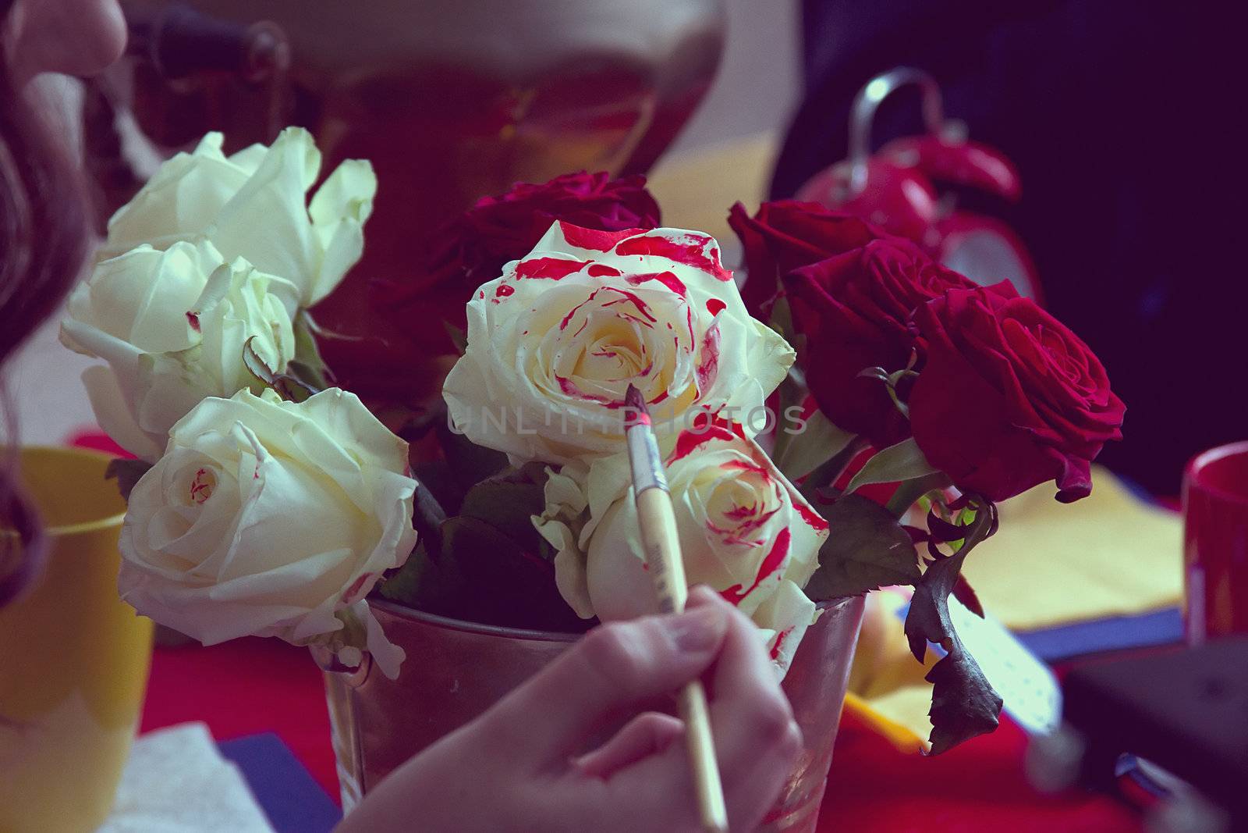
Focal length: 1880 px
From the lens, the red rose at pixel (509, 241) is about 46 centimeters away.
Of the surface at (218, 664) and the surface at (678, 402), the one nearer the lens is the surface at (678, 402).
Looking through the camera, the bouquet of roses is about 41 centimeters away.
